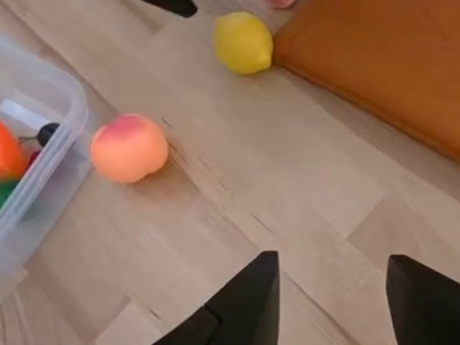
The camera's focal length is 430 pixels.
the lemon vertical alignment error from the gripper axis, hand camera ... 53 mm up.
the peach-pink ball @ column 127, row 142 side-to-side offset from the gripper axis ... 124 mm left.
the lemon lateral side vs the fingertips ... Left.
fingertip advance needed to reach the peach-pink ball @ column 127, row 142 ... 201 mm.
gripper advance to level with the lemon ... 245 mm.
